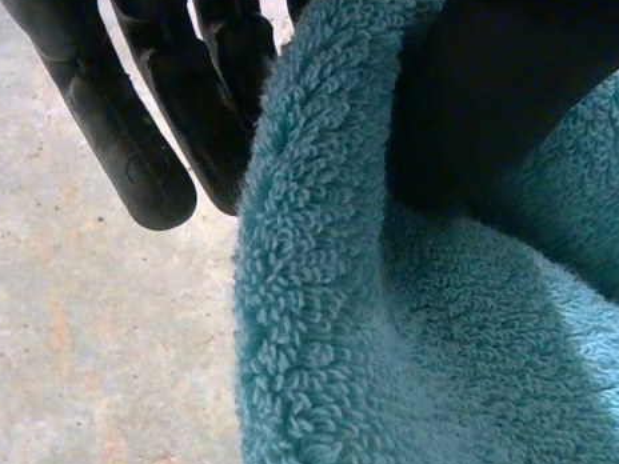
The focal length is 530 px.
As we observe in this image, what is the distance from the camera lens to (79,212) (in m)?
0.727

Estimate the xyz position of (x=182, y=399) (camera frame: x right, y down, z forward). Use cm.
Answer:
(-16.1, 21.2, 66.2)

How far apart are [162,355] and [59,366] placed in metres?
0.126

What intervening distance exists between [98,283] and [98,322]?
5.2 centimetres

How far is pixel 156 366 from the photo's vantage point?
671mm

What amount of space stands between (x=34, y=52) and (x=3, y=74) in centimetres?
5.7

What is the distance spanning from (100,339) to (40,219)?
19.2 cm

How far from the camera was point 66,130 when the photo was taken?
2.519 ft

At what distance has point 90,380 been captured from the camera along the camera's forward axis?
653 mm

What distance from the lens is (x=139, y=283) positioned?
704mm

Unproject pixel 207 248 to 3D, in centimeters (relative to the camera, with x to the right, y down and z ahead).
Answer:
(-14.3, 2.3, 73.4)

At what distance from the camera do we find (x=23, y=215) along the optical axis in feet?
2.342

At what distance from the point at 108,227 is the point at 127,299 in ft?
0.354

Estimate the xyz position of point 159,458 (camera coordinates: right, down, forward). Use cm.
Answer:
(-18.2, 27.5, 63.5)

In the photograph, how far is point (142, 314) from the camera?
69.1 centimetres

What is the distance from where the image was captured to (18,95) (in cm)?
77.7

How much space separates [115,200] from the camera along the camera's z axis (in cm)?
73.9
